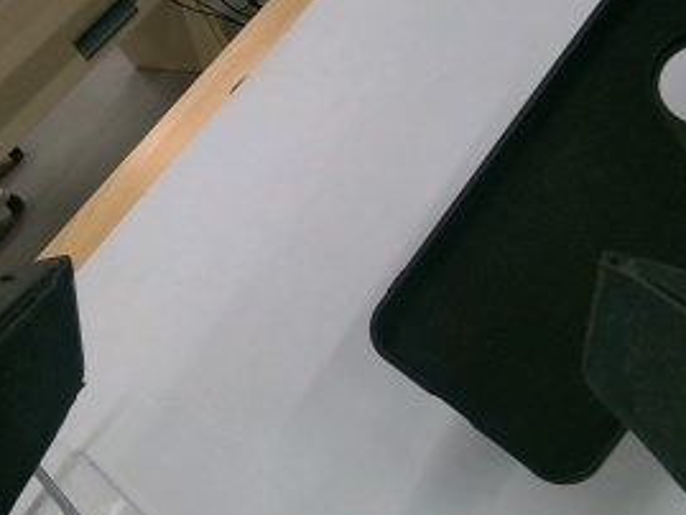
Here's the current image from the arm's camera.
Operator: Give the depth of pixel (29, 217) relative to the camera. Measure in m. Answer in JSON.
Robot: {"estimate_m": 1.663}
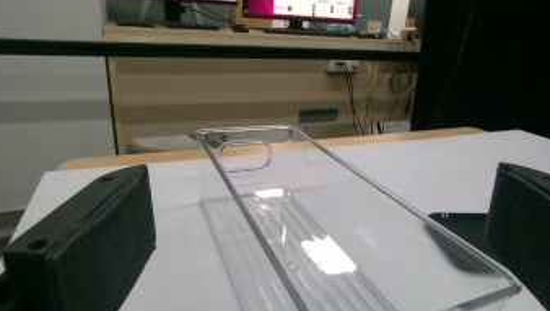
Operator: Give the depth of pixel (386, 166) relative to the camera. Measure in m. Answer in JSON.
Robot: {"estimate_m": 0.469}
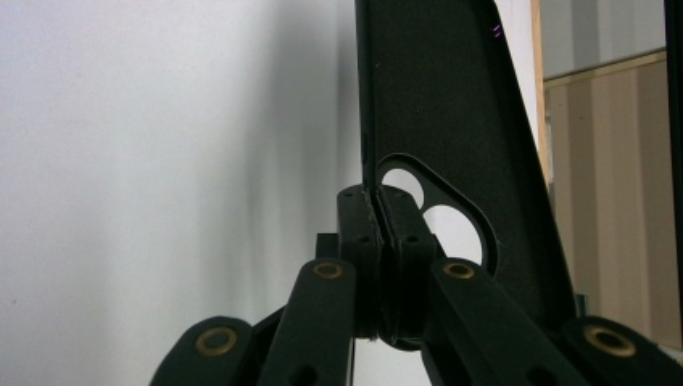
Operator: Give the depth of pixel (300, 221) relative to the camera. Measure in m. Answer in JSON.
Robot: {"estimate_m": 0.183}
